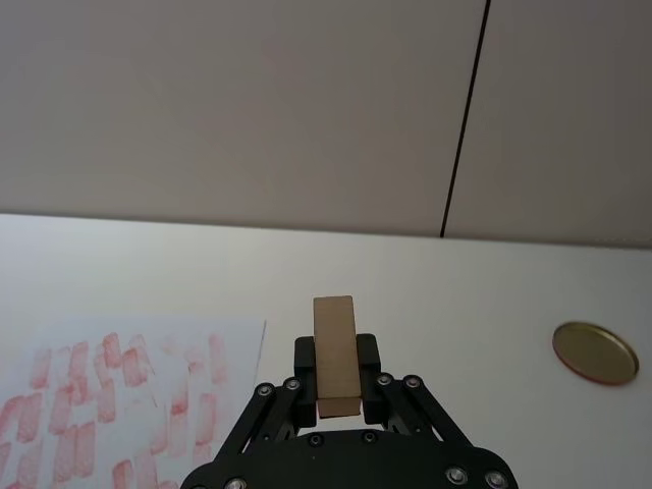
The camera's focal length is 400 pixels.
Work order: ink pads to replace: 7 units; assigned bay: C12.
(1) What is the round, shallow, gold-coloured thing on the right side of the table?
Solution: A metal lid
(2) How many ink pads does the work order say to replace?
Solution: The work order says to replace 7 ink pads.
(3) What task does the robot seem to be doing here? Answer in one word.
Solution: Stamping
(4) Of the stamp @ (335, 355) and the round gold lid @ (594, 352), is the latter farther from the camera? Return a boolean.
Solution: true
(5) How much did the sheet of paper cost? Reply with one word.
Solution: Unknown
